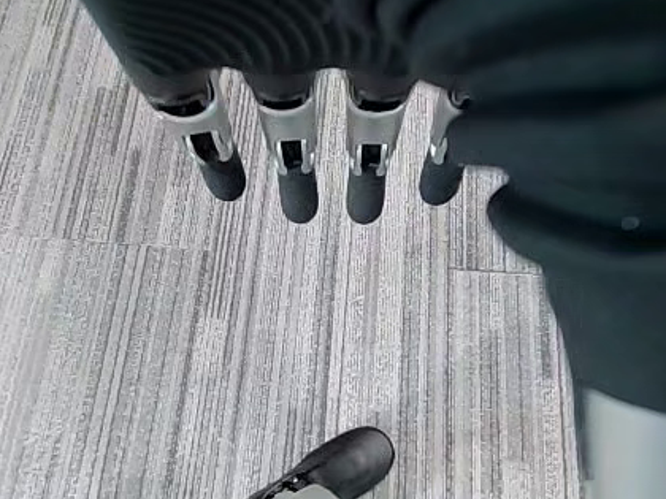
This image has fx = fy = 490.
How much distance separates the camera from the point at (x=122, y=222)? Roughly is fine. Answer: I'd say 0.62 meters.
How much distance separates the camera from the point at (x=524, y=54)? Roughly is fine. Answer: I'd say 0.06 meters.
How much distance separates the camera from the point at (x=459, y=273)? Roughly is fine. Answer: I'd say 0.60 meters.
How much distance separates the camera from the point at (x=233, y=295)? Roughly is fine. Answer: I'd say 0.59 meters.
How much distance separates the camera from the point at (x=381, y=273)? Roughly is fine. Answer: I'd say 0.60 meters.
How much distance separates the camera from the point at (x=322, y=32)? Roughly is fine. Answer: I'd say 0.08 meters.
